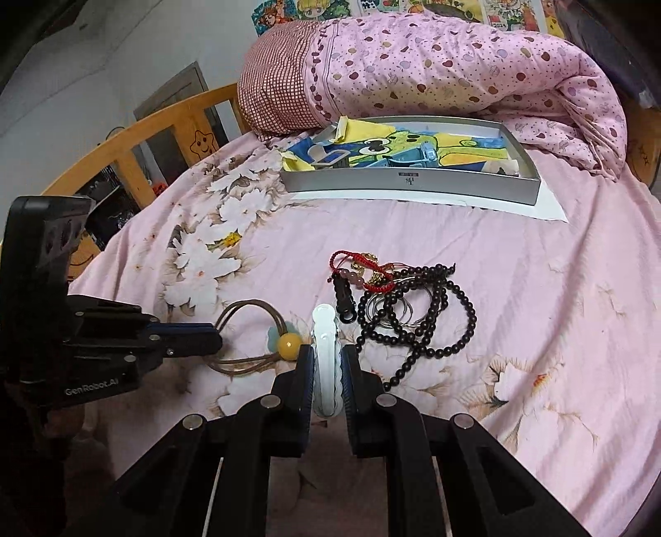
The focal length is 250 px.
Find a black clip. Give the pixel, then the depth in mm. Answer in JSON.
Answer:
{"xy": [345, 298], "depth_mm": 196}

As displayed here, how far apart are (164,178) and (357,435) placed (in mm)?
2483

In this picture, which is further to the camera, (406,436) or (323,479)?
(323,479)

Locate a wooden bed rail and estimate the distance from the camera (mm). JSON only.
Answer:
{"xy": [156, 122], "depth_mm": 405}

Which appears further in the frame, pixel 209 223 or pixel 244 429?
pixel 209 223

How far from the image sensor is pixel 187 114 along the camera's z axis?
0.479m

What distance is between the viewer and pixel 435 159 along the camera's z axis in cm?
25.6

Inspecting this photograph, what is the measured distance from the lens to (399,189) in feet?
0.932

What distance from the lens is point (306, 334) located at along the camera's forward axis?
0.182m

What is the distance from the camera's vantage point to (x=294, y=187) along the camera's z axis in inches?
13.45

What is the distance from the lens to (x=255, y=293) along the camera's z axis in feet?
0.718

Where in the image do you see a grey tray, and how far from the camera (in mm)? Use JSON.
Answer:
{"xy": [413, 184], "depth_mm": 270}

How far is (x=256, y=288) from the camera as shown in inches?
8.78

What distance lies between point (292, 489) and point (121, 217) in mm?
2162

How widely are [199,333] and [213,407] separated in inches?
2.16

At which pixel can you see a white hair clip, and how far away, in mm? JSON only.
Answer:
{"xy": [326, 355], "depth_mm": 120}

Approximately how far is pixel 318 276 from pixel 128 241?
407 mm

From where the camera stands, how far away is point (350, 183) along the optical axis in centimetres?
30.3

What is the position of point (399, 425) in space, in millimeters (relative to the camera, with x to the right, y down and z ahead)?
(22, 41, 66)

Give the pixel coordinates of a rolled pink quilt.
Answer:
[455,66]

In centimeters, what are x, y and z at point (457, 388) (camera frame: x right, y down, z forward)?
(7.6, 5.9, 12.6)

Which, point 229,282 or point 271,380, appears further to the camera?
point 229,282

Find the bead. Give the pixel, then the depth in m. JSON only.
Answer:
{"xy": [289, 346], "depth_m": 0.161}
